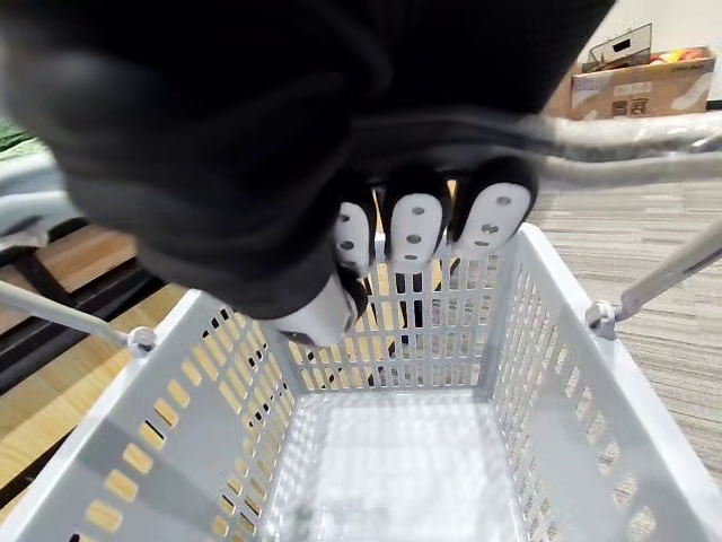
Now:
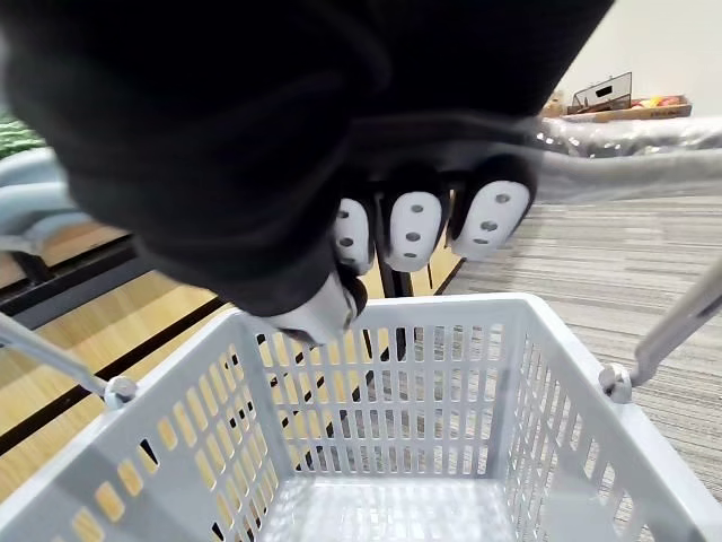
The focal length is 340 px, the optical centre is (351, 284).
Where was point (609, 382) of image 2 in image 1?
moved
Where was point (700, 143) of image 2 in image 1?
moved
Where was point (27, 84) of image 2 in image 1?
on the gripper
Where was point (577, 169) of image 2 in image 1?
on the gripper
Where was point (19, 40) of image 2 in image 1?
on the gripper
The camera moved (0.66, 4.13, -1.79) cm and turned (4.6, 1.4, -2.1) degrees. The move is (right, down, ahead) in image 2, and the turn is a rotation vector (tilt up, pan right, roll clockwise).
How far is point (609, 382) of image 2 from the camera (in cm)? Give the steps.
Match in image 1: it moved, so can't triangulate
Depth by eye: about 13.9 cm
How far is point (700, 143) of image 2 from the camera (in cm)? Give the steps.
Match in image 1: it moved, so can't triangulate
Depth by eye: about 6.7 cm
